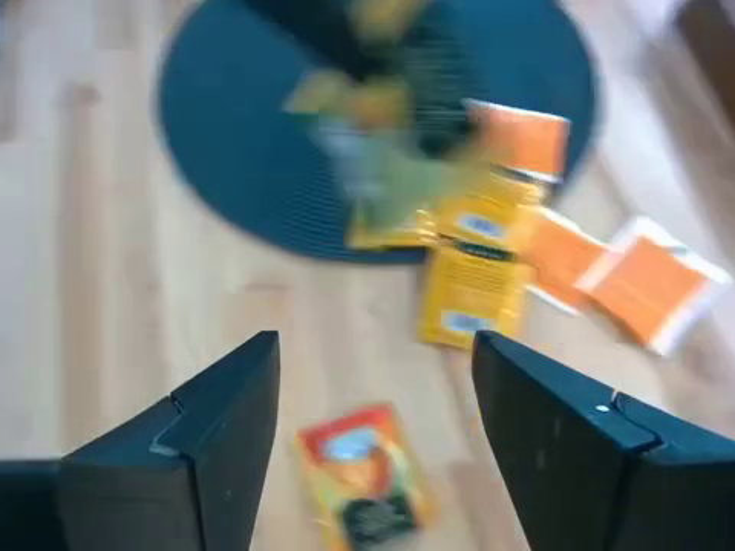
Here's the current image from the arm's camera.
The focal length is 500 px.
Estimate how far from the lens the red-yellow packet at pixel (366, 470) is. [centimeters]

Around 30.0 centimeters.

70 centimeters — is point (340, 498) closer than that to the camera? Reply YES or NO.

YES.

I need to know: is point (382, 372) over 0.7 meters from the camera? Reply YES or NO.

NO.

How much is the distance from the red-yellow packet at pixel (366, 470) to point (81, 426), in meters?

Around 0.183 meters.

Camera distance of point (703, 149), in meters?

Around 0.406 meters.

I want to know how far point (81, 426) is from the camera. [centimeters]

Around 30.8 centimeters.

